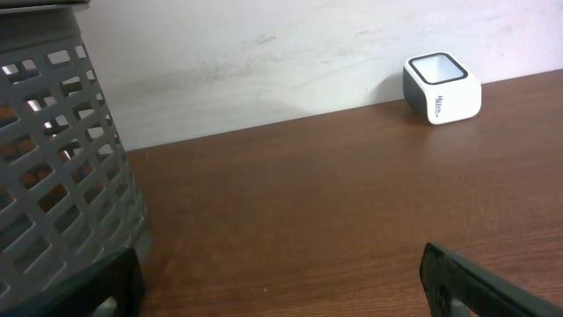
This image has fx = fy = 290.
Question: Tell me whether the grey basket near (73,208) is left or right of the end effector.
Answer: left

Question: What's the remaining forward stroke to the grey basket? (Unit: centimetres)
Answer: 13.9 cm

